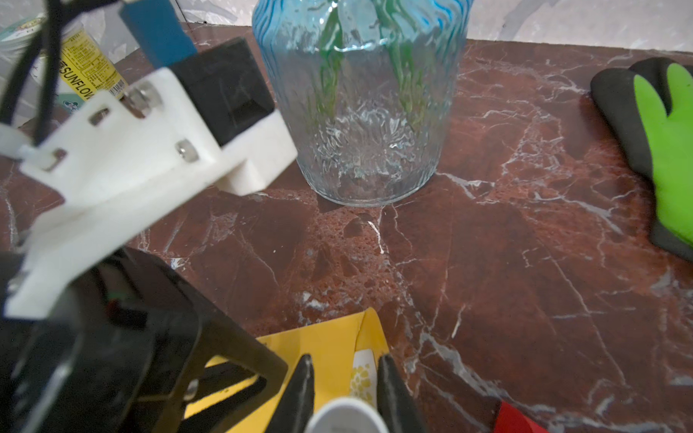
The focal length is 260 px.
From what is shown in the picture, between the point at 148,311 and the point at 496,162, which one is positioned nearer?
the point at 148,311

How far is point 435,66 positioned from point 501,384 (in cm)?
15.7

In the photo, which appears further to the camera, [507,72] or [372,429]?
[507,72]

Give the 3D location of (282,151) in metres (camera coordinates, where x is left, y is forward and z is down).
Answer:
(0.027, 0.107, -0.025)

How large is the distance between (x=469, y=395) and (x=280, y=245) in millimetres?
144

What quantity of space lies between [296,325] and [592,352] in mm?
161

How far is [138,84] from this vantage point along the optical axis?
0.252 feet

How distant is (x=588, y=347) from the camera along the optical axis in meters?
0.137

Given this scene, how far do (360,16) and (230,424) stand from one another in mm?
172

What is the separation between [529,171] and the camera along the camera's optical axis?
20.3cm

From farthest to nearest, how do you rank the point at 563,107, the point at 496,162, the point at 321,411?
the point at 563,107 > the point at 496,162 > the point at 321,411

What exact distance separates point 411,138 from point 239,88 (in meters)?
0.108

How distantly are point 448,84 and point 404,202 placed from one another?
8.1 centimetres

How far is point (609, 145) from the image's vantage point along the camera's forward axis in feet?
0.679

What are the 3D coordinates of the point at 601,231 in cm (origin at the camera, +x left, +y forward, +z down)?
(-16.6, 17.0, 0.9)

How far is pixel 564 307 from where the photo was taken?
149 mm

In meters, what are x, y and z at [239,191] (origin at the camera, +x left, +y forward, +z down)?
(0.043, 0.102, -0.009)

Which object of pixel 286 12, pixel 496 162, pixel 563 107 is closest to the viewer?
pixel 286 12

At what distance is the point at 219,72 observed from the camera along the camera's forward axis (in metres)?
0.084

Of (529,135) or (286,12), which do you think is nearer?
(286,12)

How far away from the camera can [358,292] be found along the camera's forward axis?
0.167 meters

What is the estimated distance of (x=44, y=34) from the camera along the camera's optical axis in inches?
2.40

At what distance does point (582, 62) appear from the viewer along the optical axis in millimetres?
268
